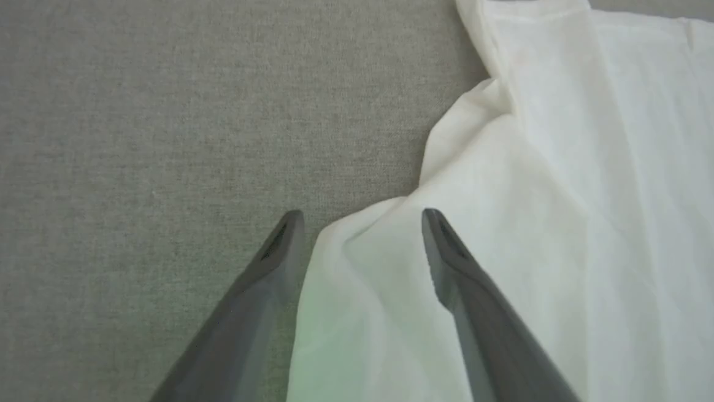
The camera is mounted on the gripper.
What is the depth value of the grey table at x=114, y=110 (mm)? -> 129 mm
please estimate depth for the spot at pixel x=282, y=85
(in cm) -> 13.8 cm
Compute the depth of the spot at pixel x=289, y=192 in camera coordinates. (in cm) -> 12.9 cm
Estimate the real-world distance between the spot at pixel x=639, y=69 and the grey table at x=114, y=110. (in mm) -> 269 mm
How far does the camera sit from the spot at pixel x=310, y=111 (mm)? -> 137 mm
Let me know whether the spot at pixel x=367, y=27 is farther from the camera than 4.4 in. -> yes
